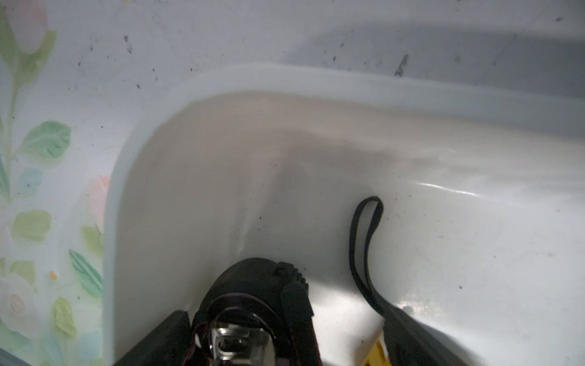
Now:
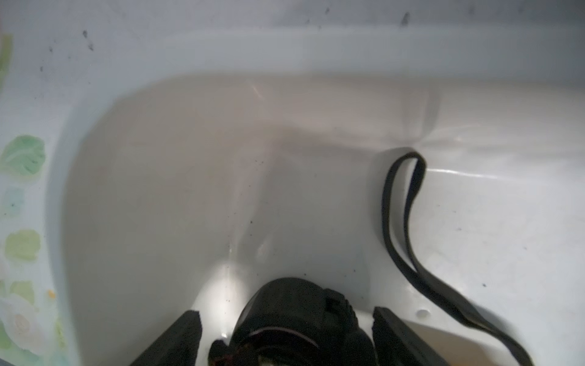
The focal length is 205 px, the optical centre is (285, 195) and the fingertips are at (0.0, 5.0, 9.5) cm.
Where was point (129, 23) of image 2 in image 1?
[169, 34]
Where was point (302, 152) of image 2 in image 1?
[311, 159]
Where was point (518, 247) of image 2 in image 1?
[489, 256]
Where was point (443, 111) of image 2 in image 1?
[429, 137]
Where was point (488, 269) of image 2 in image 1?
[464, 273]
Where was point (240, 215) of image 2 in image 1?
[250, 211]
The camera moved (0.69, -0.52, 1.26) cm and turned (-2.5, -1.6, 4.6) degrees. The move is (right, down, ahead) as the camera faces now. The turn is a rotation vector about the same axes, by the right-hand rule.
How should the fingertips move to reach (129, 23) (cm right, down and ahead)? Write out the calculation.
In image 1: (169, 34)
Lens distortion: small
With the camera's turn undone = (169, 34) rotated by (2.5, 1.6, -4.6) degrees = (160, 32)
Parallax in x = 160 - 129 = 31 px
Pixels from centre = 160 - 285 = -125 px
Depth = (focal length · move right - pixels from centre · move ahead) / parallax = (205 · 0.69 - (-125) · 1.26) / 31 = (141.45 - (-157.5)) / 31 = 298.95 / 31 = 9.6 cm
Right of the camera ≈ -7.4 cm
Down from the camera ≈ -7.6 cm
Offset = (right, down, depth) - fingertips = (-7.4, -7.6, 9.6) - (0.0, 5.0, 9.5) = (-7.4, -12.6, 0.1) cm
Is that point where the fingertips would close? no
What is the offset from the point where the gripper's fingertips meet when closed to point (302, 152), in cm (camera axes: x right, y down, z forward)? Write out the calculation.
In image 1: (311, 159)
Lens distortion: small
With the camera's turn undone = (311, 159) rotated by (2.5, 1.6, -4.6) degrees = (314, 147)
Parallax in x = 314 - 302 = 12 px
Pixels from centre = 314 - 285 = 29 px
Depth = (focal length · move right - pixels from centre · move ahead) / parallax = (205 · 0.69 - 29 · 1.26) / 12 = (141.45 - 36.54) / 12 = 104.91 / 12 = 8.7 cm
Right of the camera = (x - centre x) · depth / focal length = (302 - 285) · 8.7 / 205 = 0.7 cm
Down from the camera = (y - centre y) · depth / focal length = (152 - 195) · 8.7 / 205 = -1.8 cm
Offset = (right, down, depth) - fingertips = (0.7, -1.8, 8.7) - (0.0, 5.0, 9.5) = (0.7, -6.8, -0.8) cm
Is that point where the fingertips would close? no
